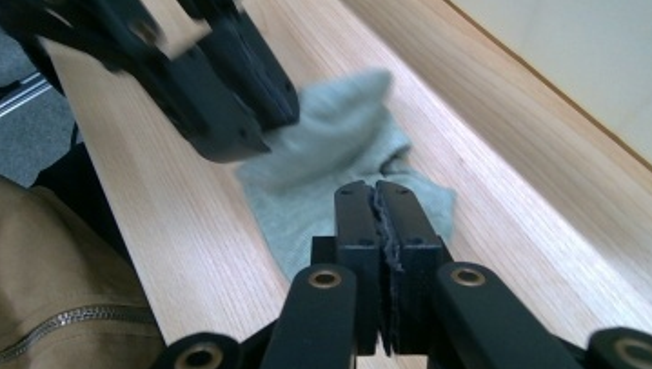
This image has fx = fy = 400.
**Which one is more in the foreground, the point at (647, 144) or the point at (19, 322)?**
It's the point at (647, 144).

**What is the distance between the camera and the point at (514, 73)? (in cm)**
20 cm from the camera.

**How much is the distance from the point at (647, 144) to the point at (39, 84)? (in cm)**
I get 154 cm.

